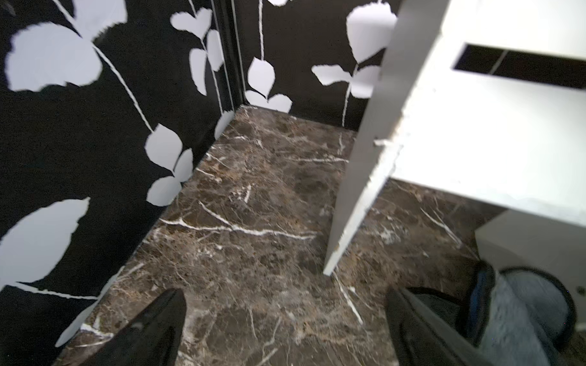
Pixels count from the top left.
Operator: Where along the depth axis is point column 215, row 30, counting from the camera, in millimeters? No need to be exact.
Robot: 456 millimeters
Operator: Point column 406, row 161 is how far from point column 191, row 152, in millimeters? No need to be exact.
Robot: 461 millimeters
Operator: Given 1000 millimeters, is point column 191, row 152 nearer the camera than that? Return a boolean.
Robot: True
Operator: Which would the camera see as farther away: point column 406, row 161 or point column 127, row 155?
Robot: Point column 127, row 155
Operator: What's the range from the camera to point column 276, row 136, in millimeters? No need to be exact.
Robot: 523 millimeters
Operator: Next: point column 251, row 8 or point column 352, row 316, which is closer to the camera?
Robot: Point column 352, row 316
